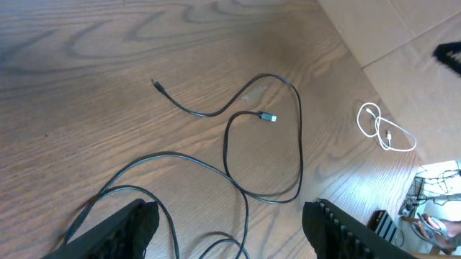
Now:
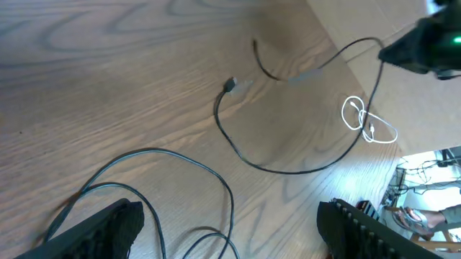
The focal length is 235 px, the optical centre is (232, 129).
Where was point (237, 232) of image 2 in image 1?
[250, 239]
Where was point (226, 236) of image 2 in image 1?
[239, 242]
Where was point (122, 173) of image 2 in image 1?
[139, 176]
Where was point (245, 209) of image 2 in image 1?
[258, 216]
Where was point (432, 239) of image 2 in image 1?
[453, 254]
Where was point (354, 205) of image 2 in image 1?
[370, 214]
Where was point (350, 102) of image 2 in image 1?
[366, 109]
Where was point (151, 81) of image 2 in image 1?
[168, 87]
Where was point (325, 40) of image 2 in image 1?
[341, 46]
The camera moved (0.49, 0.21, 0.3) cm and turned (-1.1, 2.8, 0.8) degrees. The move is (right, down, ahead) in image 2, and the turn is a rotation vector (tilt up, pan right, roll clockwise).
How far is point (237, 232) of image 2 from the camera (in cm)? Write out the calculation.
Match in image 1: (250, 239)
Lens distortion: small
Without the rotation = (250, 239) rotated by (1.1, -2.8, -0.8) degrees = (240, 233)
Parallax in x = 240 − 237 = 3 px, too small to triangulate
Depth ≈ 41.8 cm
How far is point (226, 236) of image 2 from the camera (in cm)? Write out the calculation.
Match in image 1: (239, 242)
Lens distortion: small
Without the rotation = (239, 242) rotated by (1.1, -2.8, -0.8) degrees = (229, 236)
Parallax in x = 229 − 226 = 3 px, too small to triangulate
Depth ≈ 40.6 cm
